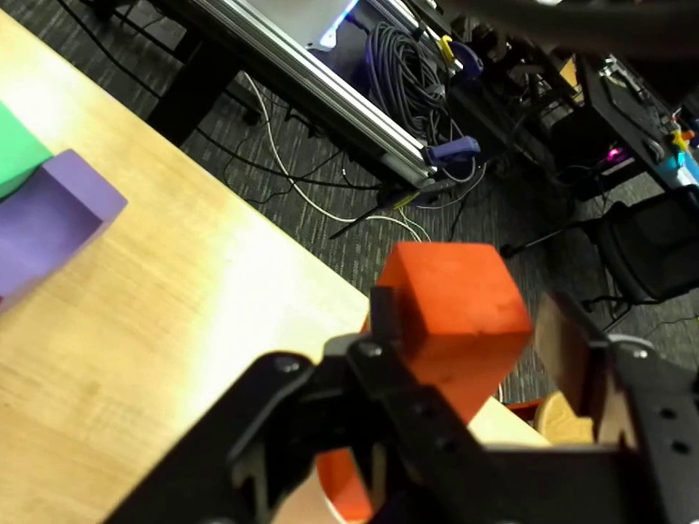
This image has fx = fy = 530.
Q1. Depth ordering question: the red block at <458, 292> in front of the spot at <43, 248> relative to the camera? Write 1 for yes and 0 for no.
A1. 1

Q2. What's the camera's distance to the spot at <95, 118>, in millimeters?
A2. 321 millimeters

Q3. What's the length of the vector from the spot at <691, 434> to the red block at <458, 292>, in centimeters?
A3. 7.8 centimeters

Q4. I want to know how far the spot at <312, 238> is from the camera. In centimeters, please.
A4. 206.6 centimeters

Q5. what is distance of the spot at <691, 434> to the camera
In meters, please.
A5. 0.088 meters

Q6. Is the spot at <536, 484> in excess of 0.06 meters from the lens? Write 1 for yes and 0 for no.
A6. 1

